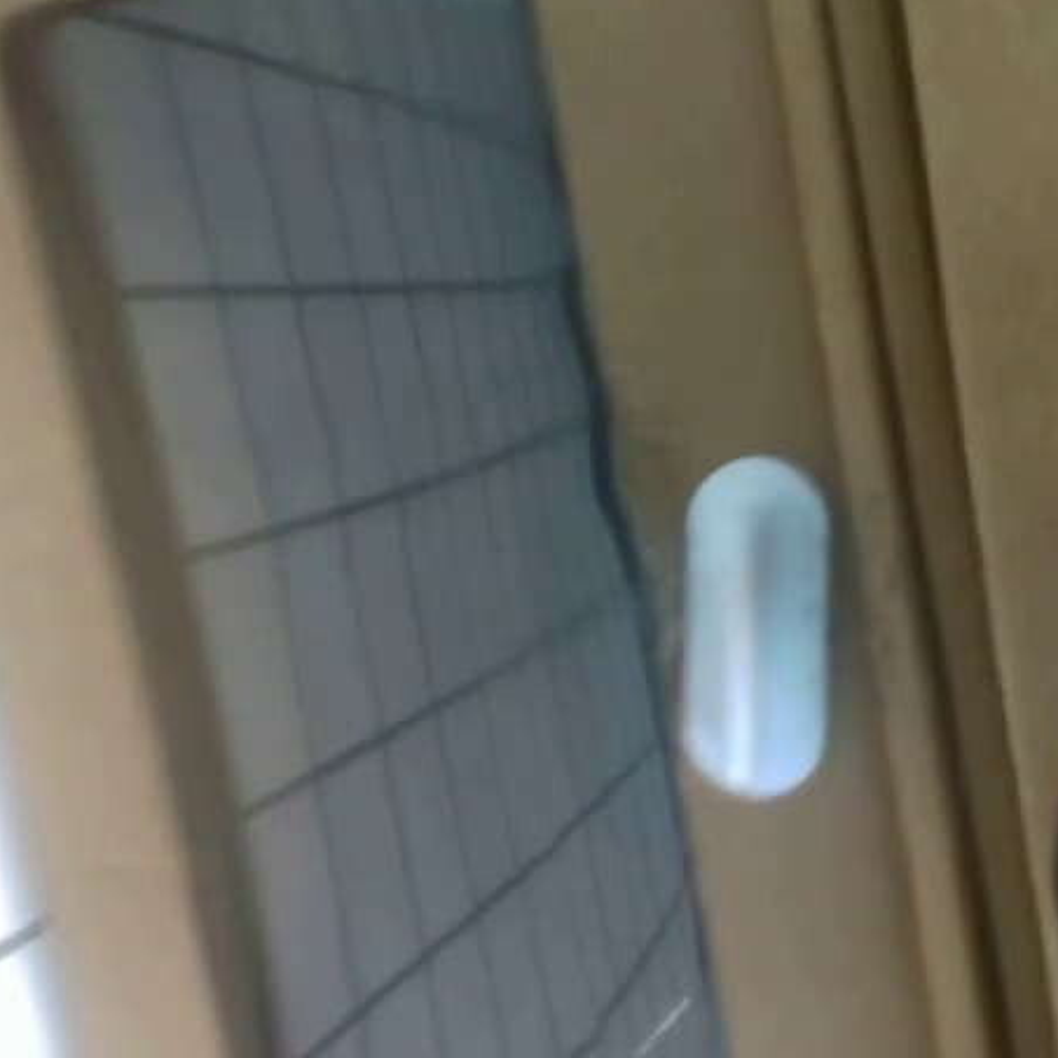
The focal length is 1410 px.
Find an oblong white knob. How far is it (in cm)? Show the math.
Pixel: (754, 520)
Edge pixels: (754, 457), (754, 797)
Apparent size = 797 - 457 = 340 px
Physical size ~ 4.0 cm
Depth = focal length * physical size / apparent size = 1410 * 4.0 / 340 = 16.6 cm
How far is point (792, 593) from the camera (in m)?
0.161
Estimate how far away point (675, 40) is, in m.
0.157
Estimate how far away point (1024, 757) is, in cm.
15.3
